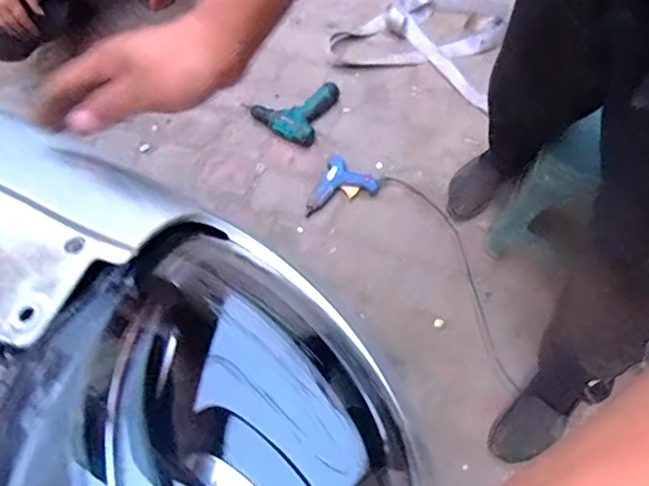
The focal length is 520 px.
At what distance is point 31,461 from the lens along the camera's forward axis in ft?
0.894

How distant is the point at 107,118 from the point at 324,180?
2.910ft

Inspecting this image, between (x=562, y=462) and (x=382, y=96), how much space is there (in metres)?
1.213

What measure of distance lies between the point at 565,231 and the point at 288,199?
0.642 m

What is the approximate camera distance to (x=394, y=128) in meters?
1.363

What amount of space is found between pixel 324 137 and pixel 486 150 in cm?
41.4

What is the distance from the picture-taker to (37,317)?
35.1 centimetres

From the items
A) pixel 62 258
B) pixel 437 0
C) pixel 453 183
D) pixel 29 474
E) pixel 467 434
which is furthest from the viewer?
pixel 437 0

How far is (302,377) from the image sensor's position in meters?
0.399

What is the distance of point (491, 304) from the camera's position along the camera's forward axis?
1.155 m

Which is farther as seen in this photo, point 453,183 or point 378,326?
point 453,183

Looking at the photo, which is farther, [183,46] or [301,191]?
[301,191]

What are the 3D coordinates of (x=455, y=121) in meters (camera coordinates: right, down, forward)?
(0.345, -0.321, 1.356)

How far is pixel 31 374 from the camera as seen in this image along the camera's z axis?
0.314 metres

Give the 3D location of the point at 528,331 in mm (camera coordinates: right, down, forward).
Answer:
(447, 195, 1116)

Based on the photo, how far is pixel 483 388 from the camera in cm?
106.6

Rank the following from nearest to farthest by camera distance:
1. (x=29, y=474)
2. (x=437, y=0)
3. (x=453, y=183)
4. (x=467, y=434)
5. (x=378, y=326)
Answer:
(x=29, y=474) → (x=467, y=434) → (x=378, y=326) → (x=453, y=183) → (x=437, y=0)

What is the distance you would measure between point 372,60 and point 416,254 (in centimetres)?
60.3

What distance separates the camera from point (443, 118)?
4.465 feet

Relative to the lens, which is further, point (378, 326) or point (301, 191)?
point (301, 191)

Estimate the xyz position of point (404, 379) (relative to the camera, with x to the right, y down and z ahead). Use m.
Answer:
(0.169, 0.287, 1.091)

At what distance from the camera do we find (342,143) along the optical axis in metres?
1.351

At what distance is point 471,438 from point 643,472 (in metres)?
0.826
